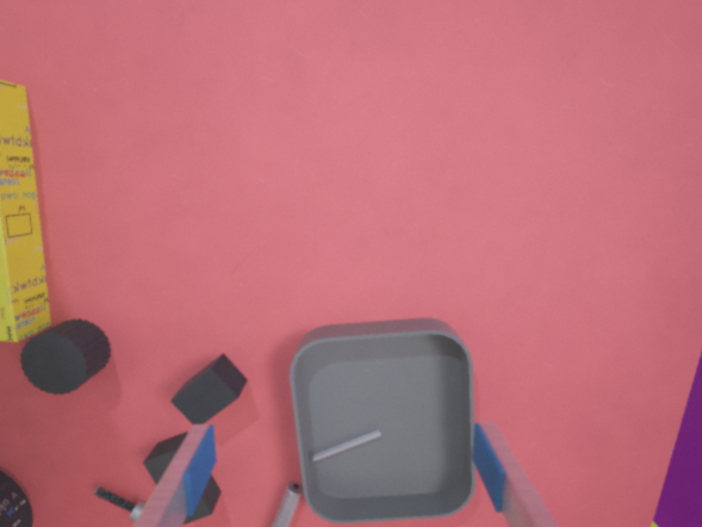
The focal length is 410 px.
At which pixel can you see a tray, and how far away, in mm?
(392, 402), 246 mm

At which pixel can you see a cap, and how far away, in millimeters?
[66,355], 219 millimeters

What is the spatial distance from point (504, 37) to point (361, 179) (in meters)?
0.100

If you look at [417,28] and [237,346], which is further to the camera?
[237,346]

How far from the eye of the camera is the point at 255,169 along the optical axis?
221 mm

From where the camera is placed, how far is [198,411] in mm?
227

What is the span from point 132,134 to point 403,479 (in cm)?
25.4

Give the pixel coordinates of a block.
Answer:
(210, 390)

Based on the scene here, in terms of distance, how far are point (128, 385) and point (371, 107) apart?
0.214m

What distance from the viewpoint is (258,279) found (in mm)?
234

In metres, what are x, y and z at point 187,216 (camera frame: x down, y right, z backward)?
(-0.026, -0.090, -0.226)

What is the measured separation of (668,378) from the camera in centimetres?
24.5

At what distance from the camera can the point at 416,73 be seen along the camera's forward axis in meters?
0.211

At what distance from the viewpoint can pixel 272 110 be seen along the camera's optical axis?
215 mm

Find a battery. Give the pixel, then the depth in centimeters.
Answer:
(284, 515), 25.3 centimeters

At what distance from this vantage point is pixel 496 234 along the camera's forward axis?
0.228 meters

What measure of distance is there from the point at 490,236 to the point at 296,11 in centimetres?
15.4

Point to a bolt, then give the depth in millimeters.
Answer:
(120, 502), 256 millimeters

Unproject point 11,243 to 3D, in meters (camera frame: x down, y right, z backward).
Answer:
(-0.010, -0.173, -0.208)

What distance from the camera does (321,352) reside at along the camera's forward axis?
0.239 meters

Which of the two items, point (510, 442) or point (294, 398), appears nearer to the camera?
point (294, 398)
